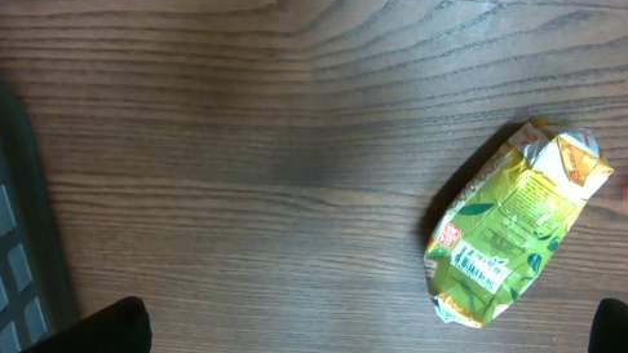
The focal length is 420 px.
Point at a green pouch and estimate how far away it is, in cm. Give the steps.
Position in the image: (516, 224)
Endpoints: (439, 316), (571, 131)
Size in pixels = sqrt((571 - 439)^2 + (316 - 131)^2) = 227 px
Physical size ≈ 13.8 cm
Depth = focal length * physical size / size in pixels = 420 * 13.8 / 227 = 25.5 cm
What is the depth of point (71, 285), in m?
0.311
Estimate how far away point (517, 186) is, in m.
0.240
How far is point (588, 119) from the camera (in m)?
0.271
